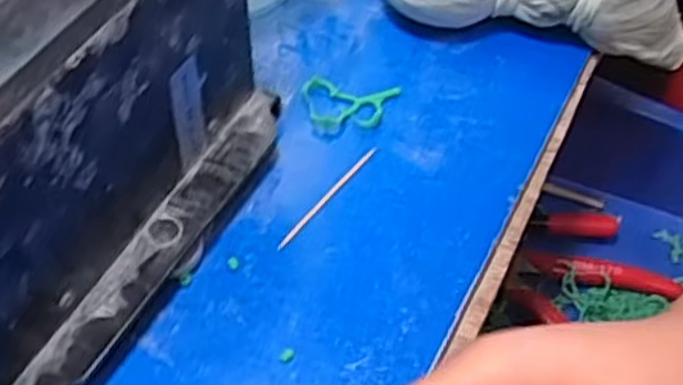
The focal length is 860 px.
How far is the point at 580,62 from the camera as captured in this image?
391 mm

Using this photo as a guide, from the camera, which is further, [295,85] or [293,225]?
[295,85]

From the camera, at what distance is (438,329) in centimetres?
30.6

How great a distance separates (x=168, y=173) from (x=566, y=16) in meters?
0.186

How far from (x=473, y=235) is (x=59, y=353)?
154 millimetres

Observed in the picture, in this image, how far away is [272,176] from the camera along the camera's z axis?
0.344 m

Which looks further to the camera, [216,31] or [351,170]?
[351,170]

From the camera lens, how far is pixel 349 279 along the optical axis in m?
0.317

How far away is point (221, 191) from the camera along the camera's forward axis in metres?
0.322

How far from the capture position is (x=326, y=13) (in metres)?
0.403

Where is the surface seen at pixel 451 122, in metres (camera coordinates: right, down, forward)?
(0.047, -0.030, 0.363)

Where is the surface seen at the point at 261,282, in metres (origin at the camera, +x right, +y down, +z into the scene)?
(-0.029, 0.033, 0.316)

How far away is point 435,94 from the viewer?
0.373m

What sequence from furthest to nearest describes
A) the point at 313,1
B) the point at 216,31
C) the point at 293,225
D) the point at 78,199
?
the point at 313,1 → the point at 293,225 → the point at 216,31 → the point at 78,199

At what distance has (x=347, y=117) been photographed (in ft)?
1.184

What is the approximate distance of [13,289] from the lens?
0.252m

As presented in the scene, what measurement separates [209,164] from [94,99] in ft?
0.288

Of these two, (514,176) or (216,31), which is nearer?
(216,31)

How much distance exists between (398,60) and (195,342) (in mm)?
158

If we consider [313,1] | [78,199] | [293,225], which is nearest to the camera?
[78,199]

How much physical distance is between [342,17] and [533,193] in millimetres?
124

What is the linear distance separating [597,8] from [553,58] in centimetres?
3.3

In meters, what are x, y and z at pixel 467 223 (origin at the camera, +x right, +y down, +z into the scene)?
(0.049, 0.012, 0.333)
